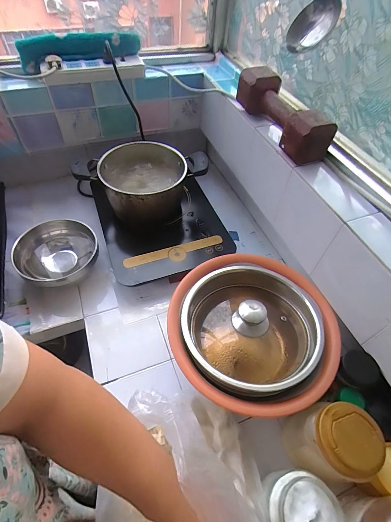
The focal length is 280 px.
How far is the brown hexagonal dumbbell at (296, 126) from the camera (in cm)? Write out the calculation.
Edges: (239, 79), (326, 153)
True size ≈ 22.4 cm
Size in the image = √((326 − 239)² + (153 − 79)²) = 114 px
Distance from the camera = focal length × true size / size in the image = 280 × 22.4 / 114 = 55.0 cm
